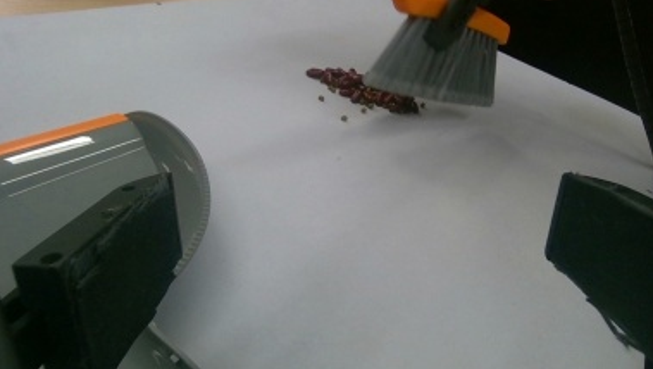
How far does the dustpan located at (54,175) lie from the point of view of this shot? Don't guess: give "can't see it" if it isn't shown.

The camera is 19.6 cm from the dustpan located at (54,175).

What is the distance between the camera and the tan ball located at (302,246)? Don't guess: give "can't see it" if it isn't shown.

can't see it

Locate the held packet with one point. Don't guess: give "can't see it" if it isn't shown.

can't see it

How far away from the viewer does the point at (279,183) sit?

Roughly 23.9 cm from the viewpoint.

